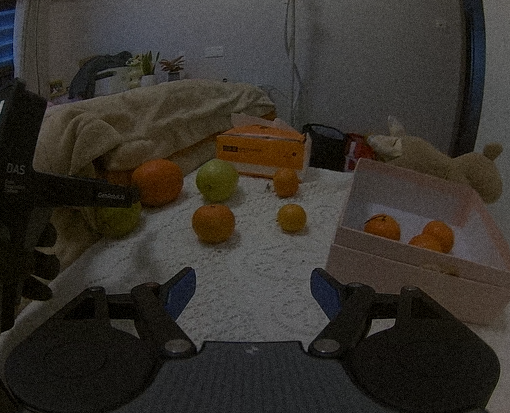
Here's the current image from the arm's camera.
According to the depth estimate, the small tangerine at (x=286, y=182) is 35.7 cm from the camera.
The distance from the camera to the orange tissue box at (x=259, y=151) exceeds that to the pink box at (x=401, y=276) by 23.3 cm.
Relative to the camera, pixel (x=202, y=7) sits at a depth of 157.4 cm.
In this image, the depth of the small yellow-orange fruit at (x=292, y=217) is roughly 28.6 cm.
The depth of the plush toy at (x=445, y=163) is 31.1 cm.
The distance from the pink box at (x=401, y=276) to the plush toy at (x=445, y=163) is 25.9 cm.
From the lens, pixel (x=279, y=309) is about 19.7 cm away.
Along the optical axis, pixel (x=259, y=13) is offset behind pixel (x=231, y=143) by 107.3 cm.
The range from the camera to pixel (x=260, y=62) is 169.0 cm.
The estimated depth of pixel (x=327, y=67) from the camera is 155.5 cm.
